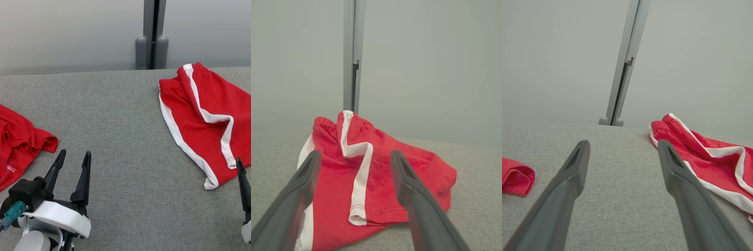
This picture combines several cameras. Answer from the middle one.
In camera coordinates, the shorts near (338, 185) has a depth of 0.23 m.
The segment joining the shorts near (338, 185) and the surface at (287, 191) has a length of 0.17 m.
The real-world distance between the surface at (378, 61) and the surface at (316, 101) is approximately 0.29 m.
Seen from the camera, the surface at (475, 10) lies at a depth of 0.57 m.
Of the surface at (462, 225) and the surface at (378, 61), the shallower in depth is the surface at (462, 225).
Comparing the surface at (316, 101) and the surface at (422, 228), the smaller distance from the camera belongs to the surface at (422, 228).
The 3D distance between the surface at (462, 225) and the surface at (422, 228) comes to 0.18 m.
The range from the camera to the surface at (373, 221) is 0.17 m.
